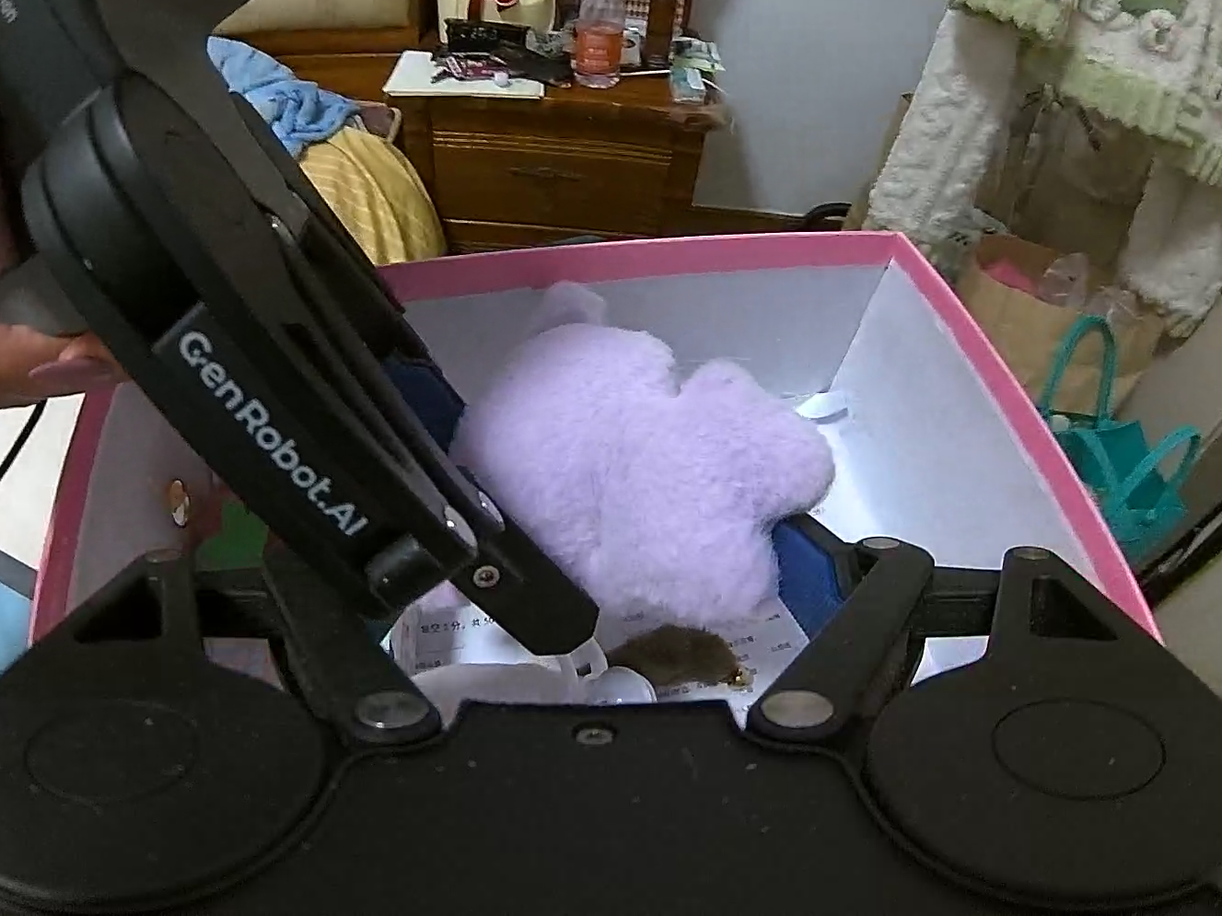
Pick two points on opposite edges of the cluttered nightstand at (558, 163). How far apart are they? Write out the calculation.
Real size ~ 40.2 cm
Endpoints: (420, 175), (701, 152)
Apparent size = sqrt((701 - 420)**2 + (175 - 152)**2) = 282 px
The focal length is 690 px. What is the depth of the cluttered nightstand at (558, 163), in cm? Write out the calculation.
Distance = focal length * real size / apparent size = 690 * 40.2 / 282 = 98.4 cm
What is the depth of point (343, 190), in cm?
82.1
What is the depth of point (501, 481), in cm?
13.8
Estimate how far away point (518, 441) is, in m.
0.14
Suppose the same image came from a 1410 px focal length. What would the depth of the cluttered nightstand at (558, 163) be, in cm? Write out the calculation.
Distance = focal length * real size / apparent size = 1410 * 40.2 / 282 = 201.0 cm
